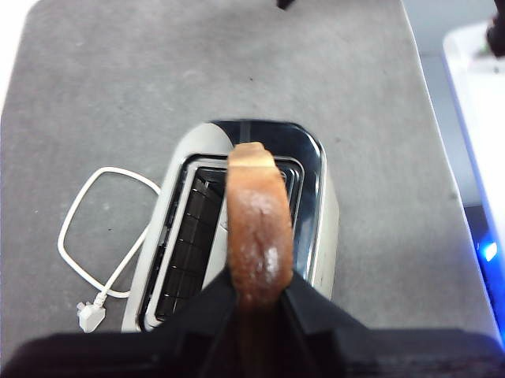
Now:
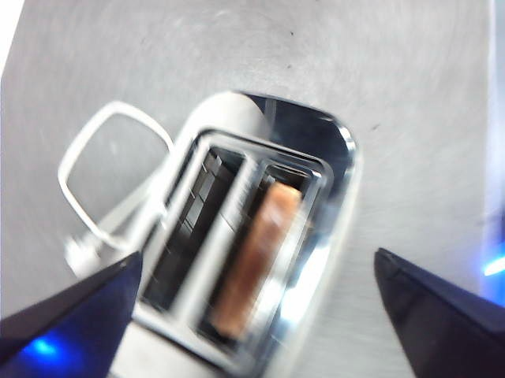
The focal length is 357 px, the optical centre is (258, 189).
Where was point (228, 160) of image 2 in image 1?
[214, 180]
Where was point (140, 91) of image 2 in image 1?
[124, 151]
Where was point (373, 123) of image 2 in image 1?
[335, 137]
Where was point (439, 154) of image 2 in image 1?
[396, 152]
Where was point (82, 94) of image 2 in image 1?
[70, 164]
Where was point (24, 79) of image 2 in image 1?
[13, 160]
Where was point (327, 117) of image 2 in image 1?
[292, 125]
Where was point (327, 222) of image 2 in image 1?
[308, 208]
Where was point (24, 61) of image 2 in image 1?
[10, 145]
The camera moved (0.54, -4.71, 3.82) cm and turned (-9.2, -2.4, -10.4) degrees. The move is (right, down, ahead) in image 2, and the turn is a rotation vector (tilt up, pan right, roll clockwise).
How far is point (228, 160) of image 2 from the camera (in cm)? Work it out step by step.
Same point in image 1: (214, 180)
Lens distortion: small
With the camera's turn undone = (214, 180) rotated by (9.2, 2.4, 10.4) degrees = (236, 116)
Parallax in y = 116 - 160 = -44 px
Pixels from centre = 116 - 189 = -73 px
Depth = (focal length * move down - pixels from centre * move ahead) / parallax = (357 * (-4.71) - (-73) * 3.82) / (-44) = (-1681.47 - (-278.86)) / (-44) = -1402.61 / (-44) = 31.9 cm
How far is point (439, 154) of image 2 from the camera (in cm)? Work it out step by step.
Same point in image 1: (396, 152)
Lens distortion: small
With the camera's turn undone = (396, 152) rotated by (9.2, 2.4, 10.4) degrees = (427, 120)
Parallax in y = 120 - 154 = -34 px
Pixels from centre = 120 - 189 = -69 px
Depth = (focal length * move down - pixels from centre * move ahead) / parallax = (357 * (-4.71) - (-69) * 3.82) / (-34) = (-1681.47 - (-263.58)) / (-34) = -1417.89 / (-34) = 41.7 cm
